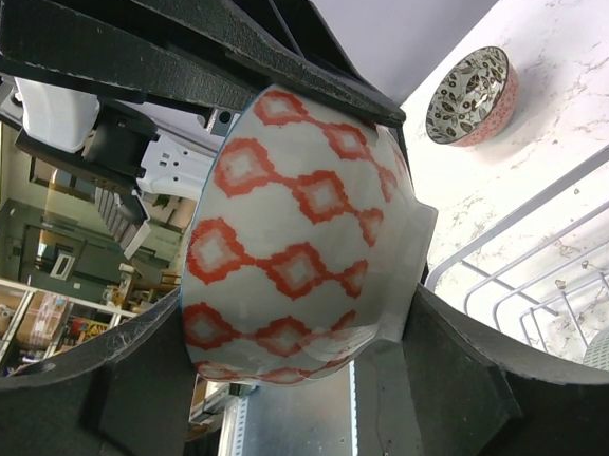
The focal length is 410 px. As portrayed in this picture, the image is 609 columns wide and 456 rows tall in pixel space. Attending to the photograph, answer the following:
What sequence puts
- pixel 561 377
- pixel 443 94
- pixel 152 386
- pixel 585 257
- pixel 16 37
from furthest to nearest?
pixel 443 94 > pixel 585 257 > pixel 16 37 > pixel 152 386 > pixel 561 377

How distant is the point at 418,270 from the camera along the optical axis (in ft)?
0.418

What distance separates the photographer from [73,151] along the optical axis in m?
0.437

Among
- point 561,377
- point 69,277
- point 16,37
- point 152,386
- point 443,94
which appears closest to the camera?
point 561,377

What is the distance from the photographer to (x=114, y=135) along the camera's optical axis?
0.465 metres

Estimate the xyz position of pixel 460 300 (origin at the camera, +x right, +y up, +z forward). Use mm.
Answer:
(167, -77, 439)

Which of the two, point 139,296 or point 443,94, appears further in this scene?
point 139,296

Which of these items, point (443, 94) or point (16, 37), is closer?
point (16, 37)

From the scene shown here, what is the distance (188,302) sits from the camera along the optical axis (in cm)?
11.2

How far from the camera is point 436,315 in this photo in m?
0.104

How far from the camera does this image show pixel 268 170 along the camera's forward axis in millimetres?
110

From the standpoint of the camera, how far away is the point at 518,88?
0.469 m

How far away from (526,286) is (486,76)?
0.915 feet

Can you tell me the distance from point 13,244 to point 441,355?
5.937m

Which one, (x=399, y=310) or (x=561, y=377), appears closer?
(x=561, y=377)

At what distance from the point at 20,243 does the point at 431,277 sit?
5.812m

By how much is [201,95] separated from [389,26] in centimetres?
62.7

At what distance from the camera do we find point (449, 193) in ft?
1.684

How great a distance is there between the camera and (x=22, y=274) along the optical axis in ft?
16.321

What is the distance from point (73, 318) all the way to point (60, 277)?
203.9cm

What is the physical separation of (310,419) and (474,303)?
321 mm

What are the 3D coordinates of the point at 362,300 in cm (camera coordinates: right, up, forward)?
(1.7, -2.1, 11.9)

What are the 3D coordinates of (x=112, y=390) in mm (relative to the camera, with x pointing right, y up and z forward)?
(-34, -28, 72)
